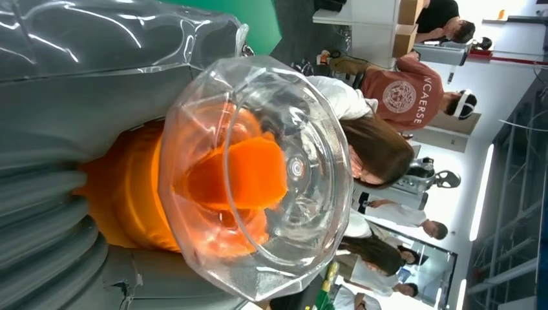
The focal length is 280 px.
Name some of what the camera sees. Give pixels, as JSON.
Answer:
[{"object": "cap", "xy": [258, 174]}]

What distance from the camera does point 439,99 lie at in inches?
80.97
